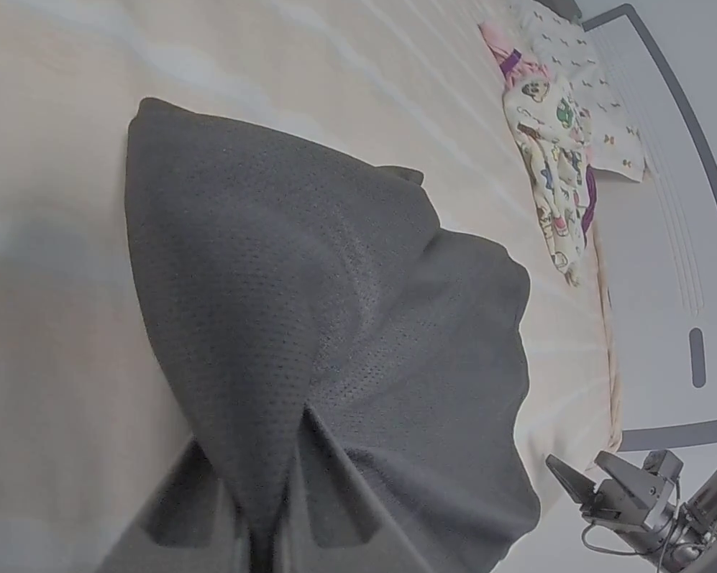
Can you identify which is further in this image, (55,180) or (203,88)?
(203,88)

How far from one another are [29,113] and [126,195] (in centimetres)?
3.7

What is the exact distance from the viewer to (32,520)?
0.06 meters

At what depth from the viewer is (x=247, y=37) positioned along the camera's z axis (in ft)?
0.43

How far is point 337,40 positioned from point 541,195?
16.49 inches

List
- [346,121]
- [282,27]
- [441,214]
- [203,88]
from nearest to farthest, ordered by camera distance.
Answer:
[203,88] < [282,27] < [346,121] < [441,214]

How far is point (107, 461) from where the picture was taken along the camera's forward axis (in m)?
0.08

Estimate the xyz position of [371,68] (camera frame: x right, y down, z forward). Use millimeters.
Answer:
(14, -135, 213)

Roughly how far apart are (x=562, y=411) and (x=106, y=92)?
608mm

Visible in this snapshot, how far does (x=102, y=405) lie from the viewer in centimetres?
8.1

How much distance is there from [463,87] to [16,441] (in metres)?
0.43

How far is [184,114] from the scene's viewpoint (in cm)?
9.8

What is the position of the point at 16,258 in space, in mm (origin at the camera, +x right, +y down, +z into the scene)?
(-80, -3, 65)

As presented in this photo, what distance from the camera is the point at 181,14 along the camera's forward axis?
10.6cm

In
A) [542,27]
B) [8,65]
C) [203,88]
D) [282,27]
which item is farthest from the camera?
[542,27]

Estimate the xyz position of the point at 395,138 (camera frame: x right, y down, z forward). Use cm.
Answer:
(2.5, -8.8, 22.0)

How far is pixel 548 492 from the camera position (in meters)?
0.44

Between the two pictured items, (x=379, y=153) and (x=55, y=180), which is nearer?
(x=55, y=180)

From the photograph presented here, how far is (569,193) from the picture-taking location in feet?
1.83

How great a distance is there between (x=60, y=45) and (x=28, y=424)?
10.7 cm

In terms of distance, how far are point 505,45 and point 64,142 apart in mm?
692

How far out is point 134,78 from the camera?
0.299ft

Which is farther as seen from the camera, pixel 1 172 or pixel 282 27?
pixel 282 27
